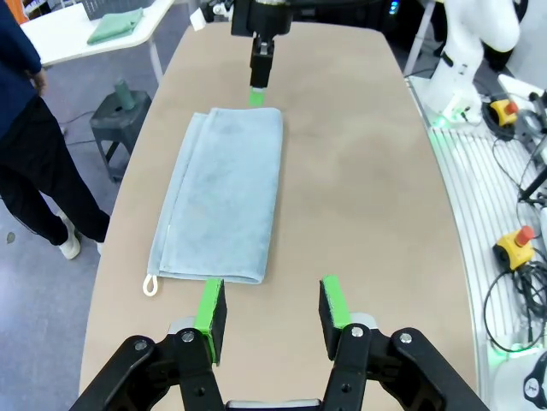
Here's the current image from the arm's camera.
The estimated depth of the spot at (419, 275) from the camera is 44cm.
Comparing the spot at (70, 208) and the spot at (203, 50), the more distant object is the spot at (70, 208).
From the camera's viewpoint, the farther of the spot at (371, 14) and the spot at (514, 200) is the spot at (371, 14).
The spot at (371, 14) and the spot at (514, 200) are 146cm apart.
